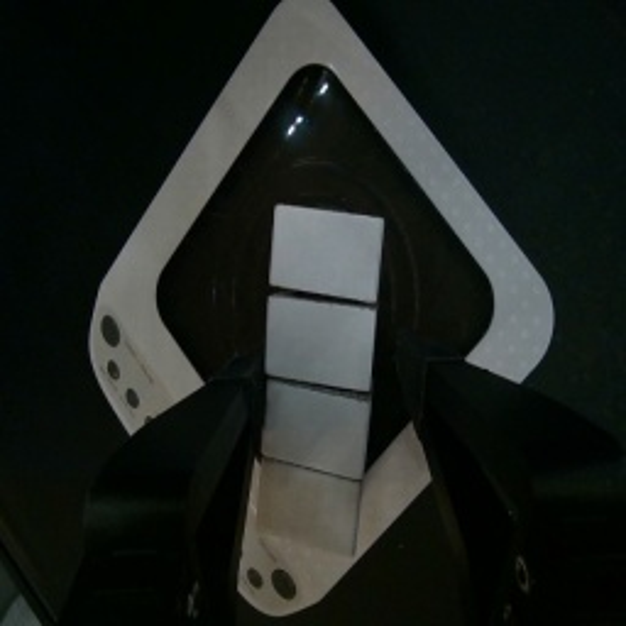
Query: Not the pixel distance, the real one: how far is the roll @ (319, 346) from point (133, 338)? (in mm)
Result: ~107 mm
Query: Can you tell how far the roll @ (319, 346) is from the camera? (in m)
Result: ~0.132 m
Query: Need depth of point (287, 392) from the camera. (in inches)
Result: ~5.3 in
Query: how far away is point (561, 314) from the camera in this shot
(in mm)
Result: ~174 mm
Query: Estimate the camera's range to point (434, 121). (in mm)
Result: ~181 mm
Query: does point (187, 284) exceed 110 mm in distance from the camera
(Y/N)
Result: Y
